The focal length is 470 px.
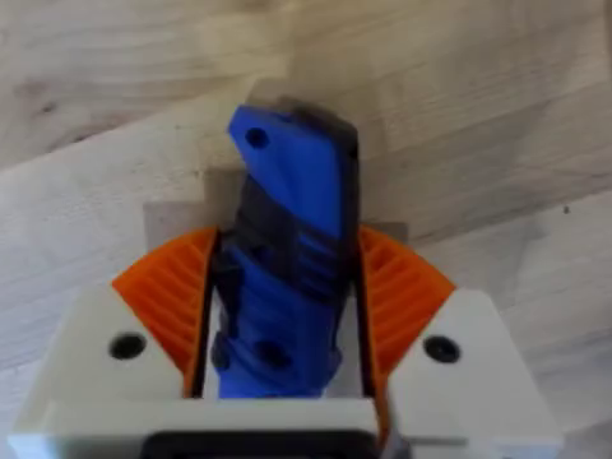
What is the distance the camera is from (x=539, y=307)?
222mm

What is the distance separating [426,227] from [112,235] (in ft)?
0.431

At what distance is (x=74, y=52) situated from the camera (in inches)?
6.17

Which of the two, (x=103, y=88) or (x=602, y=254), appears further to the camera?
(x=602, y=254)

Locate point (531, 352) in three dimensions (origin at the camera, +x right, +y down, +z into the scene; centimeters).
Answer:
(10.8, 6.0, 23.5)

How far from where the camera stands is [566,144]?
183 millimetres

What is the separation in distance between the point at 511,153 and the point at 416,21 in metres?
0.063

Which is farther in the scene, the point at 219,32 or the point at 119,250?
the point at 119,250

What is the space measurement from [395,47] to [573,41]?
0.196 feet

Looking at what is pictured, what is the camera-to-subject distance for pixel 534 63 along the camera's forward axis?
0.167 m

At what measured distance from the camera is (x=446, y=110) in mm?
173

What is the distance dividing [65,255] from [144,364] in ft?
0.382

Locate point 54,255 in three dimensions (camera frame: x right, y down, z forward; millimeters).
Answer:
(-110, 11, 195)

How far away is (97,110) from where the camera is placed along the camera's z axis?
16.6cm

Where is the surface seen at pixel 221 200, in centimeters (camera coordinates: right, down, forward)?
(-3.4, -1.2, 18.6)

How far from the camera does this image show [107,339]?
10.9 centimetres

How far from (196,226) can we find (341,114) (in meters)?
0.074

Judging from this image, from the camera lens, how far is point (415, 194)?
189 mm

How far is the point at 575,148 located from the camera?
184mm

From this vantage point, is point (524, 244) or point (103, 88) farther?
point (524, 244)
